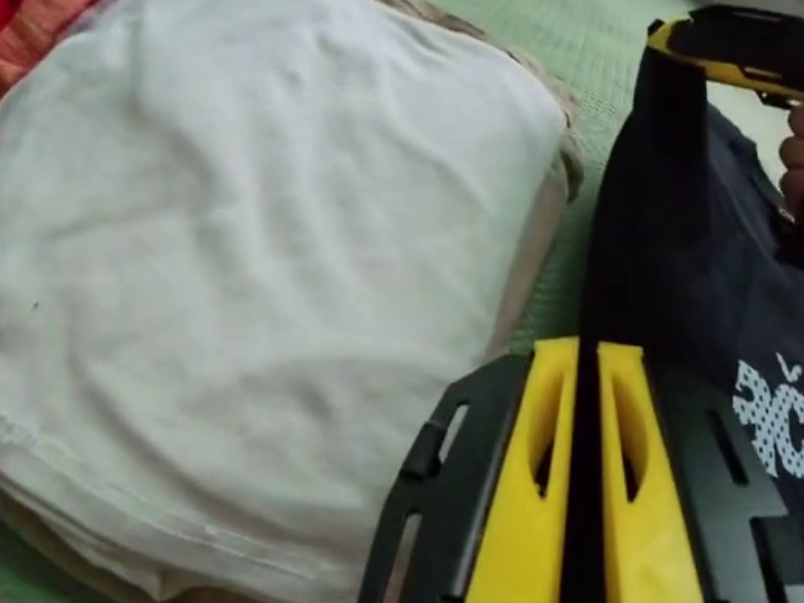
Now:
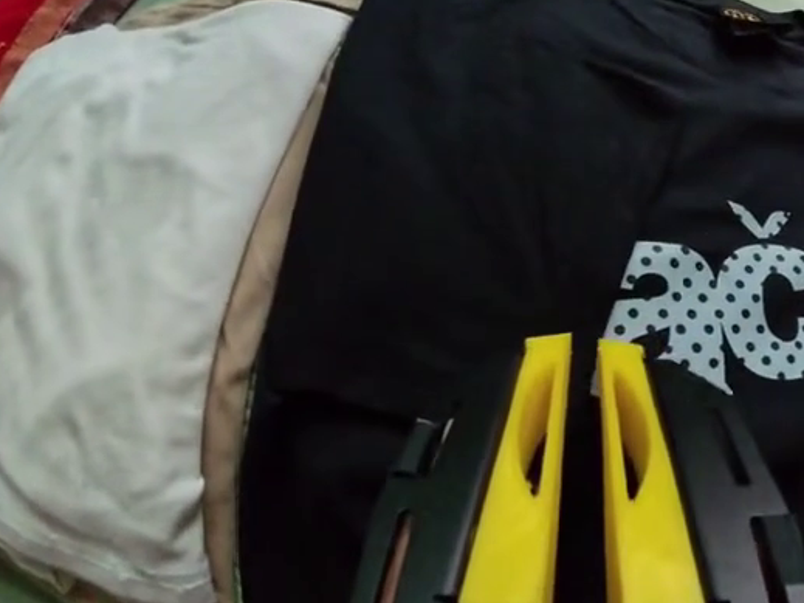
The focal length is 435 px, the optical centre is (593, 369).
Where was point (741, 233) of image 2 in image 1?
[781, 374]
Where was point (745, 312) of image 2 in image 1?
[782, 427]
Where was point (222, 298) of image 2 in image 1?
[491, 329]
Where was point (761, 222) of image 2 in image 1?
[789, 371]
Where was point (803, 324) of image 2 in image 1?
[803, 444]
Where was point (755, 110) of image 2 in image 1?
[787, 295]
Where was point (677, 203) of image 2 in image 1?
[749, 354]
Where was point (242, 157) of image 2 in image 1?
[510, 207]
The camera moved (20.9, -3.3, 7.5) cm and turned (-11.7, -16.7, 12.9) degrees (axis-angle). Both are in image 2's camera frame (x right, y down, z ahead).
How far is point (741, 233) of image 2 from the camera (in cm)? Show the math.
Match in image 1: (781, 374)
Lens distortion: too large to triangulate
Depth by eye ≈ 30.3 cm
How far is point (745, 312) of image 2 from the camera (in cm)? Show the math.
Match in image 1: (782, 427)
Lens distortion: too large to triangulate
Depth by eye ≈ 28.7 cm
